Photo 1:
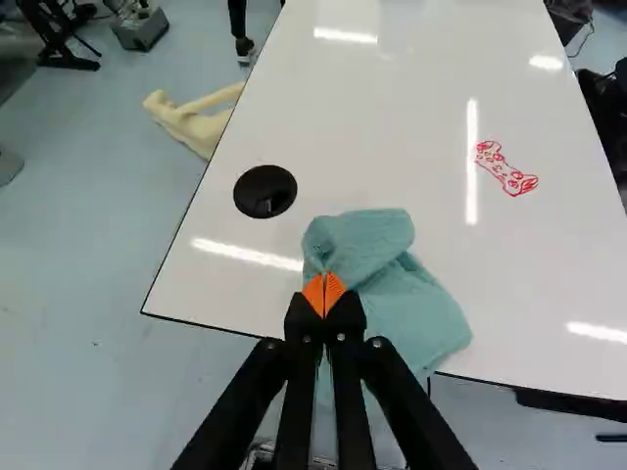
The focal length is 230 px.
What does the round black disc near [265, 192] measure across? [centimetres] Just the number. 8.9
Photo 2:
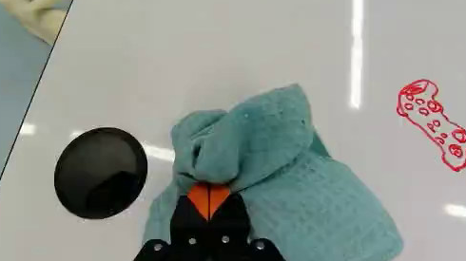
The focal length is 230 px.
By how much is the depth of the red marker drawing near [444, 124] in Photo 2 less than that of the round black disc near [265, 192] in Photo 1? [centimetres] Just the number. 9.9
